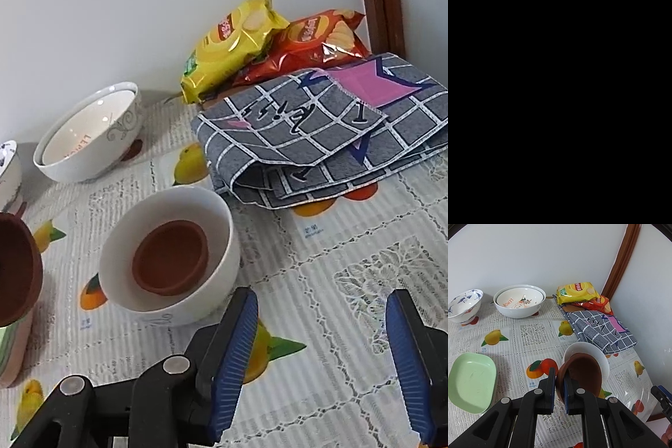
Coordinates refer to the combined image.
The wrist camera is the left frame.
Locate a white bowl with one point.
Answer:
(222, 241)

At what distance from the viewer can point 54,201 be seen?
0.525m

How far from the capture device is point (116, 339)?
1.047 ft

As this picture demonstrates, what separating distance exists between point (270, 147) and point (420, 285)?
0.188 metres

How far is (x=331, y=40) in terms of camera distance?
1.332 feet

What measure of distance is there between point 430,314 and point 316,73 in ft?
0.967

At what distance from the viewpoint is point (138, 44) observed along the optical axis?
21.68 inches

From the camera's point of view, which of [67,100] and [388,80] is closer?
[388,80]

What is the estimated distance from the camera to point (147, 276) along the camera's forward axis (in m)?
0.299

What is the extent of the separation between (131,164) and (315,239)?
30.4 centimetres

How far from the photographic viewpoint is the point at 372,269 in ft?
0.859

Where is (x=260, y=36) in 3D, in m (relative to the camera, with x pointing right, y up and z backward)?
(0.036, 0.241, -0.421)

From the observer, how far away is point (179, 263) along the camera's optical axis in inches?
11.69

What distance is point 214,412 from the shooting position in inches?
2.79

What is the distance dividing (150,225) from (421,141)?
26.0 cm

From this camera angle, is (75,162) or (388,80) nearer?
(388,80)

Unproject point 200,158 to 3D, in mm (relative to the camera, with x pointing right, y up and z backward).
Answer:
(-31, 78, -433)

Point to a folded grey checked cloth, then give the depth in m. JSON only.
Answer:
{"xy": [332, 131], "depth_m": 0.342}

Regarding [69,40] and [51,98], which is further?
[51,98]
